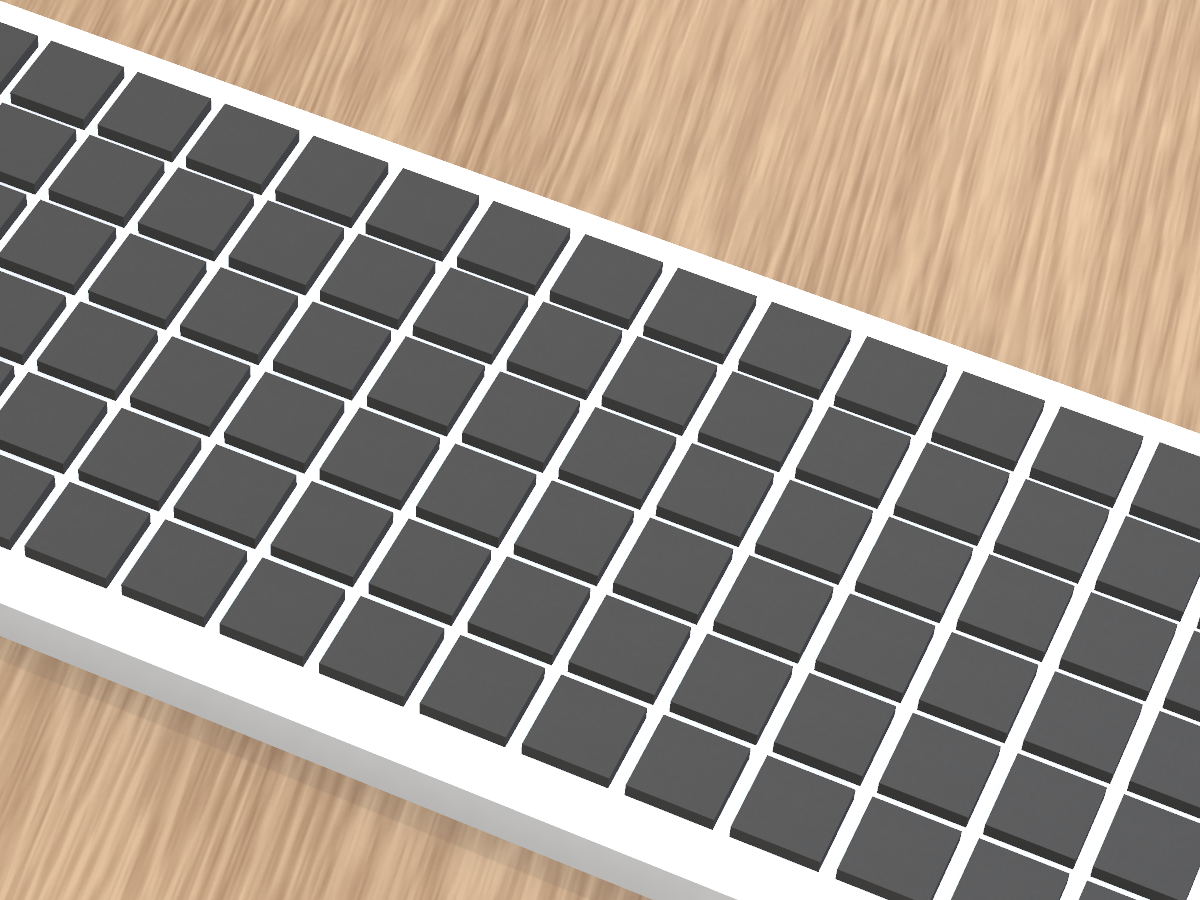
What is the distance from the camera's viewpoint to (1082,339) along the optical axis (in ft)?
2.317

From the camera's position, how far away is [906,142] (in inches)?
29.02

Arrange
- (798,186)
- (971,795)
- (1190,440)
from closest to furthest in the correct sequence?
(971,795) < (1190,440) < (798,186)

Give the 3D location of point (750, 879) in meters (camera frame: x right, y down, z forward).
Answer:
(0.025, 0.071, 0.608)

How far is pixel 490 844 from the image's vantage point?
0.626 meters

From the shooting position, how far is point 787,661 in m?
0.636

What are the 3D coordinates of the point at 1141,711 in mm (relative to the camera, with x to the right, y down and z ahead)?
(93, 45, 634)

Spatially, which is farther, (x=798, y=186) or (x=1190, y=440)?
(x=798, y=186)

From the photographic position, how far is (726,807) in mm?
617

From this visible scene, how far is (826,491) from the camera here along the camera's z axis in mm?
661

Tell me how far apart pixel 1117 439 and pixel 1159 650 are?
4.7 cm

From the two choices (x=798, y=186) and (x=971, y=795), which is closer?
(x=971, y=795)

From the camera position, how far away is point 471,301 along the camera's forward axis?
2.236 feet

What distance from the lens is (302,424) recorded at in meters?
0.661

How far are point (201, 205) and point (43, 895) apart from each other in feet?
0.474

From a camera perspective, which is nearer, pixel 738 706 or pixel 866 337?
pixel 738 706

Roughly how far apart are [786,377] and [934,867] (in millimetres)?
107

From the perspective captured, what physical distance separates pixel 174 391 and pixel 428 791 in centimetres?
9.2

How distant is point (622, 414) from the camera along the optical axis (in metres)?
0.670

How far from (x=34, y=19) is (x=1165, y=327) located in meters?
0.229

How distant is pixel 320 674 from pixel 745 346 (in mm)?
108

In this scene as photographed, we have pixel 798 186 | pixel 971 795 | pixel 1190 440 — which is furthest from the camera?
pixel 798 186

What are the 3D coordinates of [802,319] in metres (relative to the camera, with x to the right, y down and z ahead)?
(0.037, -0.024, 0.683)
